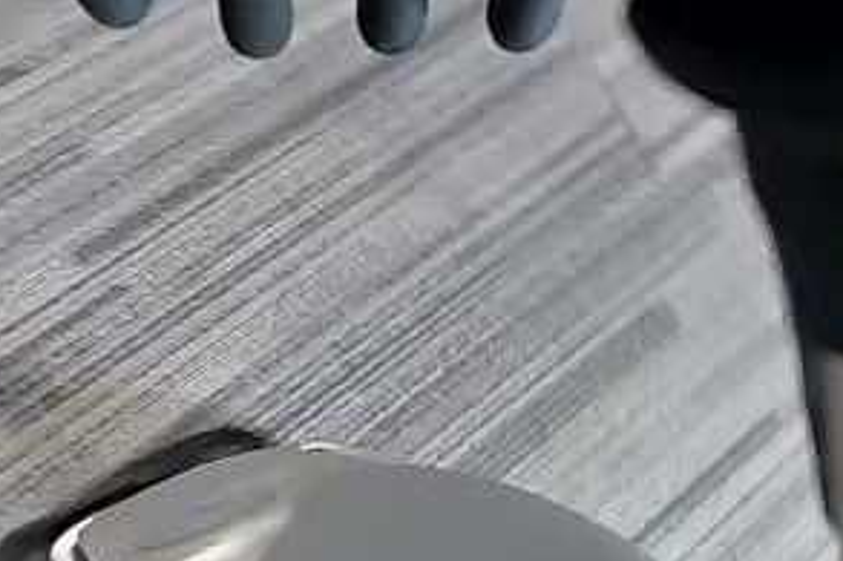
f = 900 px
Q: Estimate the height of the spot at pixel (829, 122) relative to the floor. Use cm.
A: 56
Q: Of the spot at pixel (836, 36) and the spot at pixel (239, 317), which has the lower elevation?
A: spot at pixel (239, 317)
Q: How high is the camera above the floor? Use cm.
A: 61
